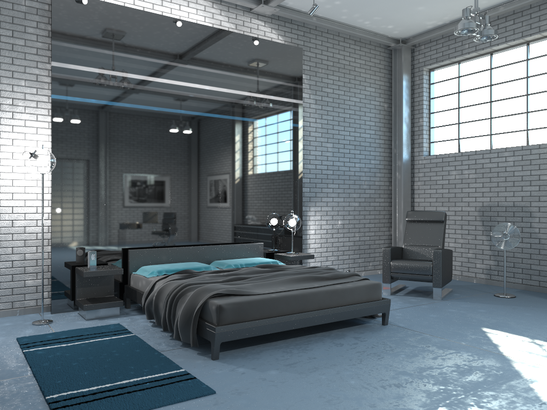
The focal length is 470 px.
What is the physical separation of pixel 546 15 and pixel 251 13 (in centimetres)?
398

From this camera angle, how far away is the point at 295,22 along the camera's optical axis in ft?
23.3

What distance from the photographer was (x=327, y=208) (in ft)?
24.5

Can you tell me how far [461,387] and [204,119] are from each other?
435cm

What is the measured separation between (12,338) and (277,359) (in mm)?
2407

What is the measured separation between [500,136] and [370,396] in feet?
18.0

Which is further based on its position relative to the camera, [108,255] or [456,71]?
[456,71]

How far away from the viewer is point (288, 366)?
345 cm

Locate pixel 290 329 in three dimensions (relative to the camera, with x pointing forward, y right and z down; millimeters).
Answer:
(3958, 145, 1038)

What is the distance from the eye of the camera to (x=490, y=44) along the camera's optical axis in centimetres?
700

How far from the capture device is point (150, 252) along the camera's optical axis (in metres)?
5.55

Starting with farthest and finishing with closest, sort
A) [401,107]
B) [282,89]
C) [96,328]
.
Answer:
[401,107] > [282,89] > [96,328]

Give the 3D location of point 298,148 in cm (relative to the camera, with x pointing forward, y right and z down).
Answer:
(696, 37, -84)

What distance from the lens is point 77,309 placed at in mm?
5233

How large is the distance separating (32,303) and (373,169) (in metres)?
5.46

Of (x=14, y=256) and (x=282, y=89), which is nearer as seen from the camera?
(x=14, y=256)

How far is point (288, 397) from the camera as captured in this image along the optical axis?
2.90 metres

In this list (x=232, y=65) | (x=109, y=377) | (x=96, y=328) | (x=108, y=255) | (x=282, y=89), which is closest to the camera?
(x=109, y=377)

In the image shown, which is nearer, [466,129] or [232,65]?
[232,65]

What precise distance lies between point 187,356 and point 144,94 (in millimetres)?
3297

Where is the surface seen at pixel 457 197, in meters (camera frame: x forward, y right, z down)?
(7.46, 2.90, -0.12)

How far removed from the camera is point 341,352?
12.4 ft

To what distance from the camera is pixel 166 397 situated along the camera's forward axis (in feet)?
9.36
